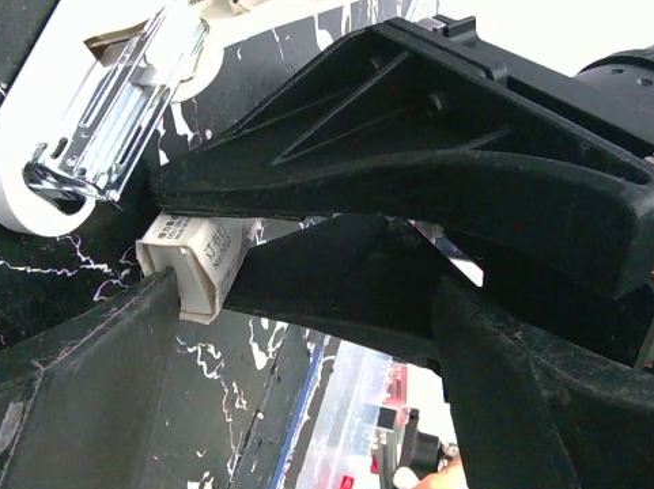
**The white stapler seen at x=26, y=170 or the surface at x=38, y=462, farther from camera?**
the white stapler seen at x=26, y=170

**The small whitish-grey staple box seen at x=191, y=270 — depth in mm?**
148 mm

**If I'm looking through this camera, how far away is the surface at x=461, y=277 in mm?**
158 mm

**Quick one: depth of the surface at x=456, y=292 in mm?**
127 mm

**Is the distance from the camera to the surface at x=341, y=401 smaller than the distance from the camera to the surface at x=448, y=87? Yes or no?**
no

